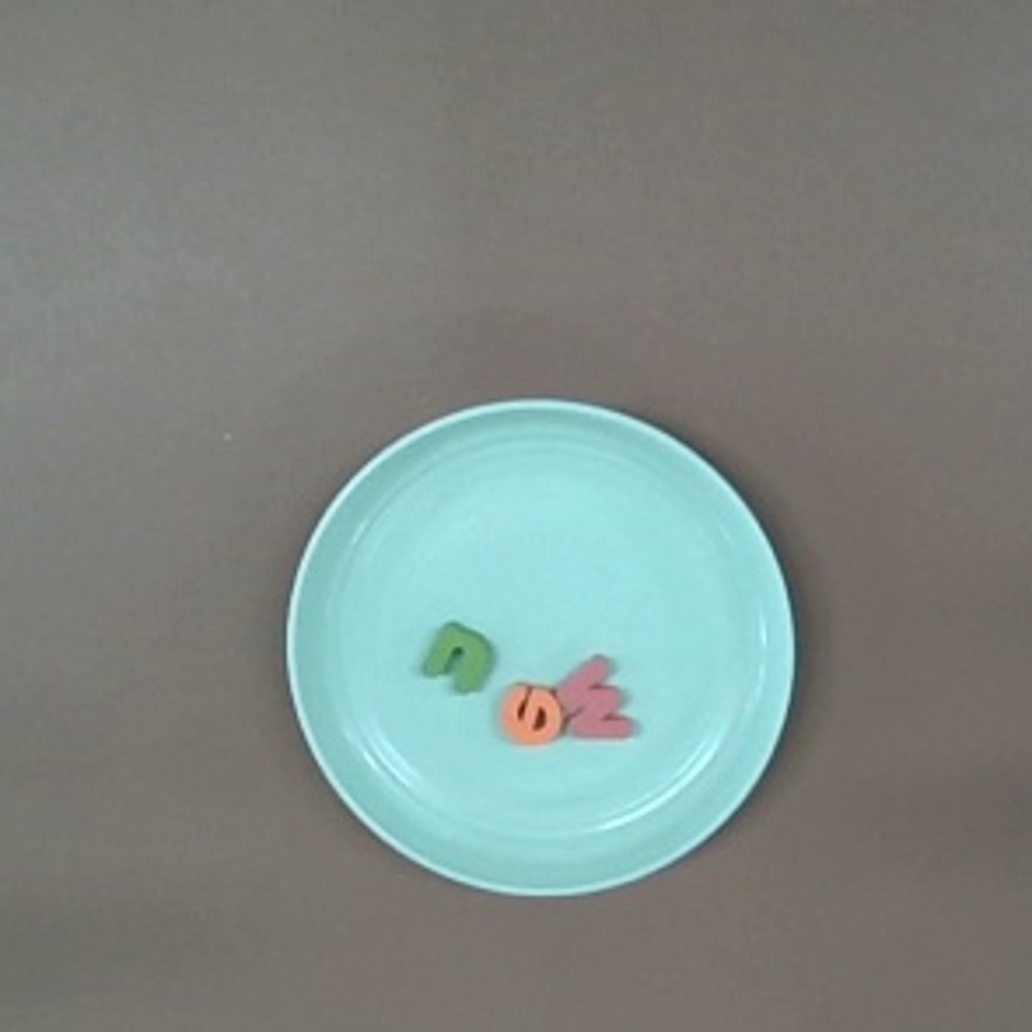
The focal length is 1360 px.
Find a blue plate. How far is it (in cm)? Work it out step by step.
Location: (554, 526)
Endpoints: (288, 648), (792, 648)
Size in the image = 792 - 288 = 504 px
Actual size ≈ 19.9 cm
Depth = focal length × actual size / size in the image = 1360 × 19.9 / 504 = 53.7 cm
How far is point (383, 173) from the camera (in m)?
0.518
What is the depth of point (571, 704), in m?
0.554
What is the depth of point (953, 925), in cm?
57.5
